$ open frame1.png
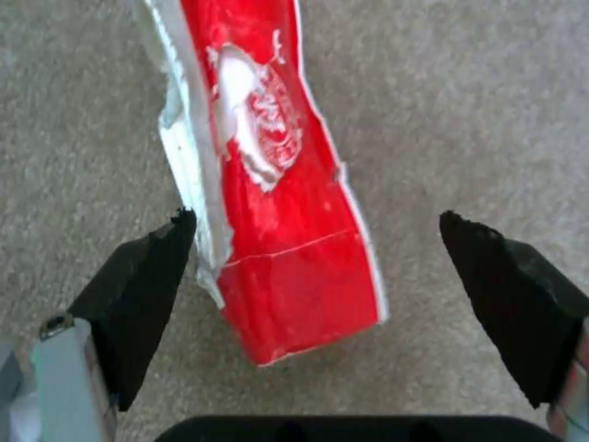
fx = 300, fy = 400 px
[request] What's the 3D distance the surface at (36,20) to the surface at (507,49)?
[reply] roughly 11.0 inches
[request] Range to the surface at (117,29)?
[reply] roughly 6.2 inches
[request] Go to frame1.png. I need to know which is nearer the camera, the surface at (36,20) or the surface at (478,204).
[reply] the surface at (36,20)
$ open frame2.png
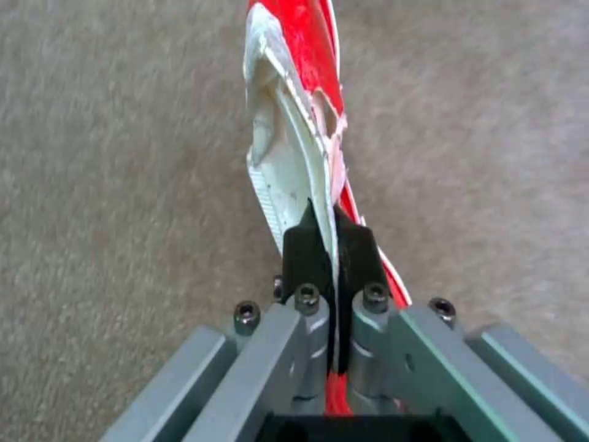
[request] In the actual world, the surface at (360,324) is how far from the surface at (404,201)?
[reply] roughly 5.5 inches
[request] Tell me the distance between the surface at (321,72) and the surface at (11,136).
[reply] roughly 6.8 inches
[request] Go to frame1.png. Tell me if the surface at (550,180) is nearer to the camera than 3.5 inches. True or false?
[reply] false
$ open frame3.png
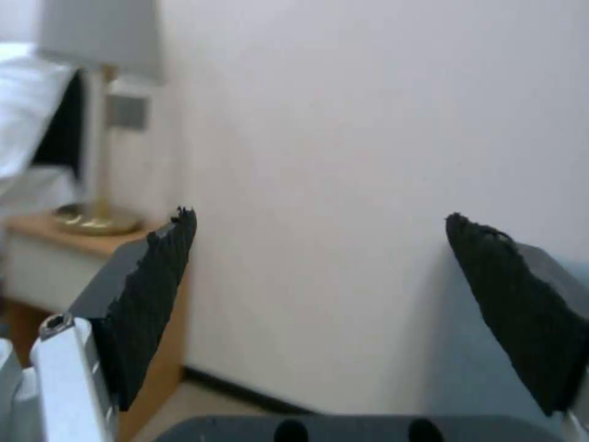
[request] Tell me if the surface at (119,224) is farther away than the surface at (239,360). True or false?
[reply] false
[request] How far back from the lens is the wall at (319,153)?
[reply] roughly 37.6 inches
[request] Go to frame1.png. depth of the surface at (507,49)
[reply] roughly 7.9 inches
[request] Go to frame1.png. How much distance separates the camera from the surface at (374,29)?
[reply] roughly 7.2 inches
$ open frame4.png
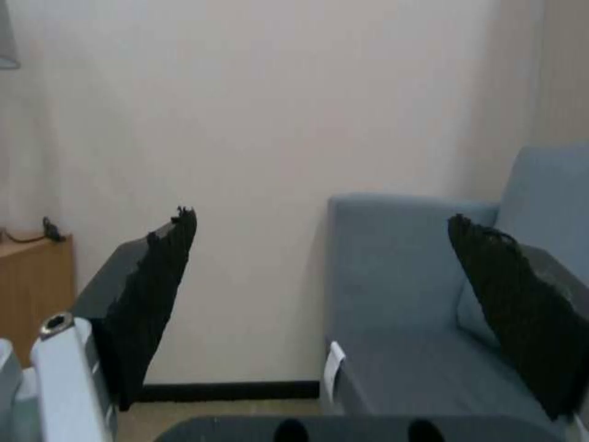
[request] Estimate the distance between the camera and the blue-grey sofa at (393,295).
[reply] roughly 36.0 inches
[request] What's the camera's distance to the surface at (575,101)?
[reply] roughly 37.8 inches
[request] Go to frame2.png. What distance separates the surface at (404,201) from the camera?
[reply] roughly 8.4 inches
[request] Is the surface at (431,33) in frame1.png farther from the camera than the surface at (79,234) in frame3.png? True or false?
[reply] false
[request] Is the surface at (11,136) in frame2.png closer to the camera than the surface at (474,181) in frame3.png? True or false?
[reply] true
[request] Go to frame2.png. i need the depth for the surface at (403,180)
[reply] roughly 8.5 inches
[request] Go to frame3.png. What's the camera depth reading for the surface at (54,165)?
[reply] roughly 42.6 inches
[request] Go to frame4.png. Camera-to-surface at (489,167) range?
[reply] roughly 43.5 inches
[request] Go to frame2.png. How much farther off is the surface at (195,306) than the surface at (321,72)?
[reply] roughly 1.8 inches
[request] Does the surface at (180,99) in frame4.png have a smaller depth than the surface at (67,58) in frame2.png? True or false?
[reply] false
